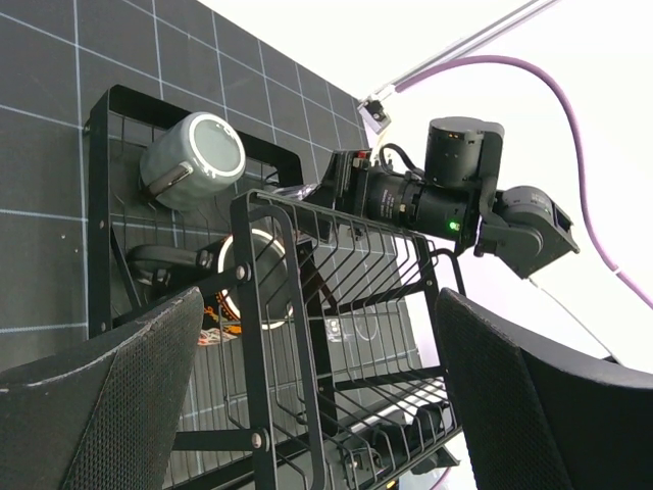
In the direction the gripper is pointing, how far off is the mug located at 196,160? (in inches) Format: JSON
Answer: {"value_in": 9.6}
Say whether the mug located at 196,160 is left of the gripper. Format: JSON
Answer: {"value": true}
